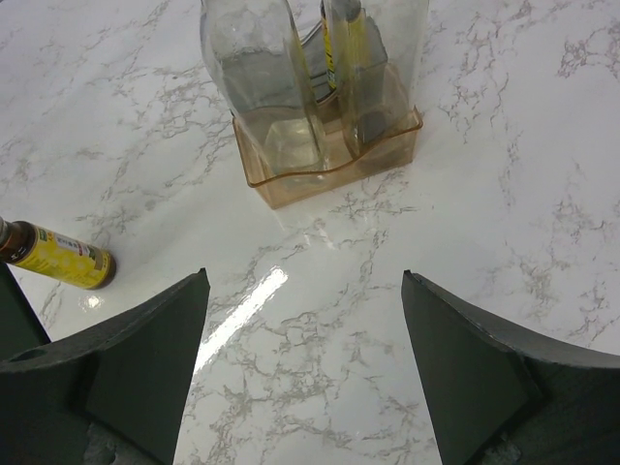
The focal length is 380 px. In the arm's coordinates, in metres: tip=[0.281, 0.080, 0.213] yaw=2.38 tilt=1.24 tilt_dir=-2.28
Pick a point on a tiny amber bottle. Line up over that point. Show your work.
Tiny amber bottle: pixel (31, 247)
Spot straight below the gripper: (344, 339)
Offset right in the picture ≈ -0.246 m
Offset up in the picture ≈ 0.070 m
Picture right, in the arm's axes = (cos(yaw), sin(yaw)) = (cos(2.38), sin(2.38)) = (-0.724, 0.690)
Picture up, in the arm's axes = (-sin(yaw), cos(yaw)) = (-0.690, -0.724)
Move = offset right × picture right + offset up × picture up = -0.246 × (-0.724, 0.690) + 0.070 × (-0.690, -0.724) = (0.130, -0.220) m
Goal = tip + move = (0.281, 0.080) + (0.130, -0.220) = (0.411, -0.140) m
Length of the move = √(0.130² + (-0.220)²) = 0.256 m
Lined up before the move (within 0.02 m)? 0.256 ≥ 0.02, so no
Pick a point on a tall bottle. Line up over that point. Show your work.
Tall bottle: pixel (253, 55)
Spot straight below the gripper: (344, 339)
Offset right in the picture ≈ -0.032 m
Offset up in the picture ≈ 0.145 m
Picture right, in the arm's axes = (cos(yaw), sin(yaw)) = (cos(2.38), sin(2.38)) = (-0.724, 0.690)
Picture up, in the arm's axes = (-sin(yaw), cos(yaw)) = (-0.690, -0.724)
Move = offset right × picture right + offset up × picture up = -0.032 × (-0.724, 0.690) + 0.145 × (-0.690, -0.724) = (-0.077, -0.127) m
Goal = tip + move = (0.281, 0.080) + (-0.077, -0.127) = (0.204, -0.047) m
Length of the move = √((-0.077)² + (-0.127)²) = 0.149 m
Lined up before the move (within 0.02 m)? 0.149 ≥ 0.02, so no
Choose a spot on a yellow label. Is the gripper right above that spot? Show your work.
Yellow label: pixel (59, 257)
Spot straight below the gripper: (344, 339)
Offset right in the picture ≈ -0.244 m
Offset up in the picture ≈ 0.070 m
Picture right, in the arm's axes = (cos(yaw), sin(yaw)) = (cos(2.38), sin(2.38)) = (-0.724, 0.690)
Picture up, in the arm's axes = (-sin(yaw), cos(yaw)) = (-0.690, -0.724)
Move = offset right × picture right + offset up × picture up = -0.244 × (-0.724, 0.690) + 0.070 × (-0.690, -0.724) = (0.128, -0.219) m
Goal = tip + move = (0.281, 0.080) + (0.128, -0.219) = (0.409, -0.139) m
Length of the move = √(0.128² + (-0.219)²) = 0.254 m
Lined up (within 0.02 m)? 0.254 ≥ 0.02, so no
